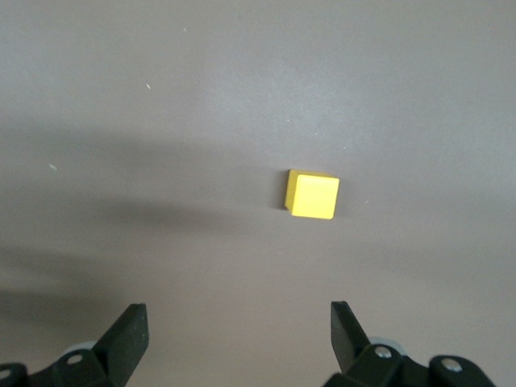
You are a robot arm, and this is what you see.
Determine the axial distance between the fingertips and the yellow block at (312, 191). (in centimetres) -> 19.6 centimetres.
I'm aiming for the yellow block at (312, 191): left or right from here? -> Right, I think.
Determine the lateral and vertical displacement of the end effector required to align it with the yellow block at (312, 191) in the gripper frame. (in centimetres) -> Go 7.2 centimetres right and 4.1 centimetres up.
